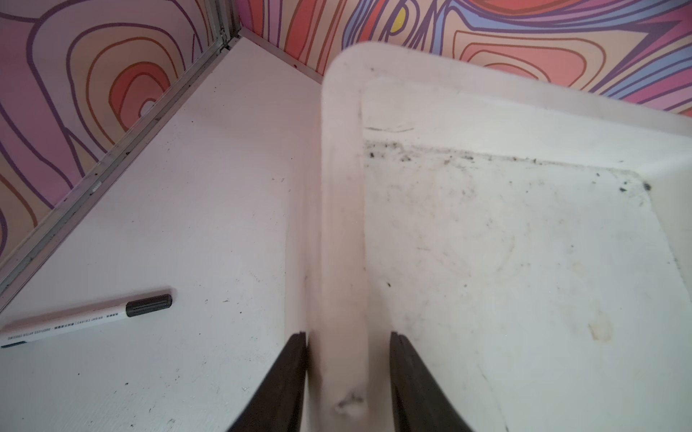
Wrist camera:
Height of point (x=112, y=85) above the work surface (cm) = 2
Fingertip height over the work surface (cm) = 24
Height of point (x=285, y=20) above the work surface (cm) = 4
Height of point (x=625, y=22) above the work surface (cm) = 24
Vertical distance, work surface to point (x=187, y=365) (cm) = 0
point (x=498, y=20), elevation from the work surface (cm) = 19
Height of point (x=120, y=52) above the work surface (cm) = 4
